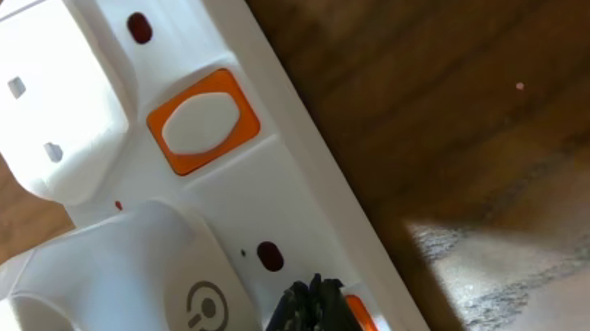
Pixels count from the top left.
Prompt: Would the centre of the photo get closer to the white plug at [51, 109] if the white plug at [51, 109] were nudged slightly leftward?
A: yes
B: no
Response: B

Prompt: Suppose the orange switch at [204, 123] and the white plug at [51, 109] switched positions. On which side of the orange switch at [204, 123] would the white plug at [51, 109] then be, right or left?
A: left
B: right
Response: B

Prompt: To lose sight of the orange switch at [204, 123] as quickly as possible by panning, which way should the camera go, left or right?
A: right
B: left
Response: A

